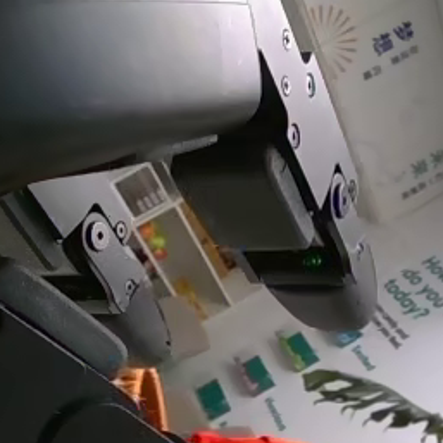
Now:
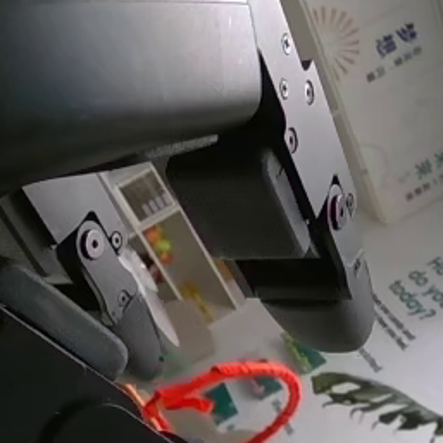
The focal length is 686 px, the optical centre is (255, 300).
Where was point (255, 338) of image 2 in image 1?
[249, 335]
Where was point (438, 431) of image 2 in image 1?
[429, 430]
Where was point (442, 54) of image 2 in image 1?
[439, 53]
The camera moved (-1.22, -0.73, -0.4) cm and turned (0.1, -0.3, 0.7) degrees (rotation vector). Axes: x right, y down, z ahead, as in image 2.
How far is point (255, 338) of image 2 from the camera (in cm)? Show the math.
In image 1: (249, 335)
Lens distortion: small
With the camera's turn undone = (249, 335) rotated by (-0.1, 0.3, -0.7) degrees = (253, 336)
Parallax in x = 253 - 255 = -2 px, too small to triangulate
Depth ≈ 406.0 cm
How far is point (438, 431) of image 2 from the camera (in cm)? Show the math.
In image 1: (429, 430)
Lens distortion: small
With the camera's turn undone = (429, 430) rotated by (-0.1, 0.3, -0.7) degrees = (434, 429)
Parallax in x = 434 - 438 = -4 px, too small to triangulate
Depth ≈ 209.9 cm
